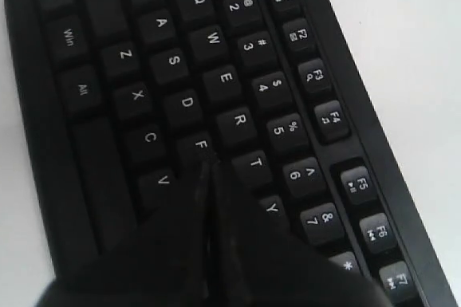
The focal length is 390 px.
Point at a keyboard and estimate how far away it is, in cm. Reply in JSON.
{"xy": [169, 45], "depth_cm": 17.1}
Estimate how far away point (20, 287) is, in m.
0.167
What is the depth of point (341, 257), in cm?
15.2
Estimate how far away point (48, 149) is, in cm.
16.6
